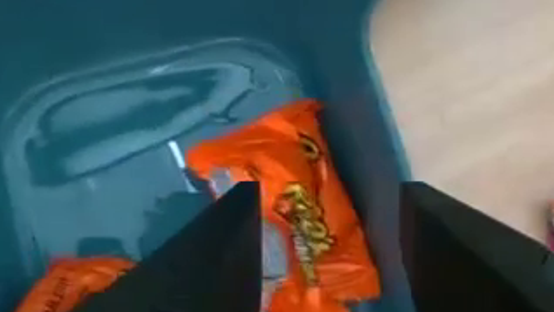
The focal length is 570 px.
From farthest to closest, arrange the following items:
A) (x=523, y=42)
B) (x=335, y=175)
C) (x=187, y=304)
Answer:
(x=523, y=42) → (x=335, y=175) → (x=187, y=304)

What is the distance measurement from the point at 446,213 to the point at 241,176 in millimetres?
101

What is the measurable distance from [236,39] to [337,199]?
2.81 inches

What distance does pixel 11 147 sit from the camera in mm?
198

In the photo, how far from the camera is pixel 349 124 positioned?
19.5cm

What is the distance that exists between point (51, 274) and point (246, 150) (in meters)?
0.077

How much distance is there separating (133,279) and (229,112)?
0.151 m

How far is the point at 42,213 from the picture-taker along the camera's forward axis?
20.0cm

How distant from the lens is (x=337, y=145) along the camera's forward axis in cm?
20.6

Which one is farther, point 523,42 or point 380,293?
point 523,42

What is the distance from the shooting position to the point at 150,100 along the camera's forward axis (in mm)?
210

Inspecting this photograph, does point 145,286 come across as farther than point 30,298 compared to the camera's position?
No

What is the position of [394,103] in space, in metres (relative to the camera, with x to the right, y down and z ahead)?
(0.048, -0.022, 0.231)

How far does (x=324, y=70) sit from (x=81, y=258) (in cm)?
10.7

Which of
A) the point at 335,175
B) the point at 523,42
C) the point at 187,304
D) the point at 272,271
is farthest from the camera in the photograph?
the point at 523,42

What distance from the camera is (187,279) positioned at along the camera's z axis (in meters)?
0.067

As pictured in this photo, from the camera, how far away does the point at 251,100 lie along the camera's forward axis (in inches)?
8.54

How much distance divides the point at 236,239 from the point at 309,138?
0.388 ft

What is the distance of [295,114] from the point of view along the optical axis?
20.2 centimetres

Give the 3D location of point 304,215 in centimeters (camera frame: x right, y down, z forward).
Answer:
(0.9, 1.8, 18.2)

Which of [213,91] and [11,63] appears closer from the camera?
[11,63]

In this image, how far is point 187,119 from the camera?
212 millimetres

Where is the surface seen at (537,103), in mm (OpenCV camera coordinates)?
(112, -23, 242)
